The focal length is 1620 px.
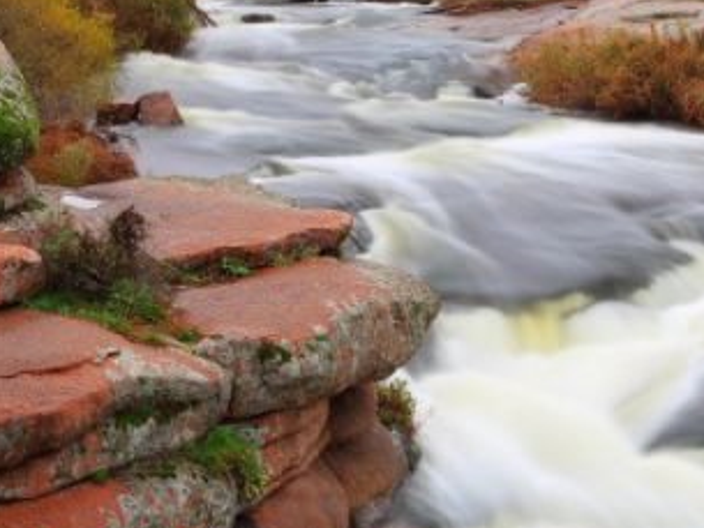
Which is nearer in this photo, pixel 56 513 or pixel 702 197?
pixel 56 513

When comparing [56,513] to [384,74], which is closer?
[56,513]

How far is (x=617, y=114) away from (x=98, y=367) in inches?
449

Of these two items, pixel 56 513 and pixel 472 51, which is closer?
pixel 56 513

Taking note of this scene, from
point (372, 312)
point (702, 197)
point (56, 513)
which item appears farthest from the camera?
point (702, 197)

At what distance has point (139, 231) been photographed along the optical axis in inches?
315

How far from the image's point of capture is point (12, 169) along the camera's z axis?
26.6ft

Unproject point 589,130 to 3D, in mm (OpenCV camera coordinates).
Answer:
(2316, -1312, 15986)

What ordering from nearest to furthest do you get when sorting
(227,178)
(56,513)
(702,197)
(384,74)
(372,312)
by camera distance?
(56,513), (372,312), (227,178), (702,197), (384,74)

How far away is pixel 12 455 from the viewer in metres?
6.05

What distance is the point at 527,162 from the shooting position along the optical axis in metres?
14.0

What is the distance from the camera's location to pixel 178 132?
14254mm

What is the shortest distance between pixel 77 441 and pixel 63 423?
196mm

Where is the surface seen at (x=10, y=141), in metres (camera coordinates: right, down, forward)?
(-1.71, -0.61, 7.98)

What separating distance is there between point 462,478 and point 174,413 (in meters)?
2.60

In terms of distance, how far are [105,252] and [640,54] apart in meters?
10.5

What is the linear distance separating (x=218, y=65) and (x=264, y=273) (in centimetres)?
993

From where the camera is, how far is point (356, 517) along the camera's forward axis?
8192mm

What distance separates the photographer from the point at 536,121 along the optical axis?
1641 cm

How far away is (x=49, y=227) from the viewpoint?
7.93 m

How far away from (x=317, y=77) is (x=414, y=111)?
1.98 m

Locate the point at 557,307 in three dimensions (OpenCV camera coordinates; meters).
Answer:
(1.39, 0.30, 11.17)

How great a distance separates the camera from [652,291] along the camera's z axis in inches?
463
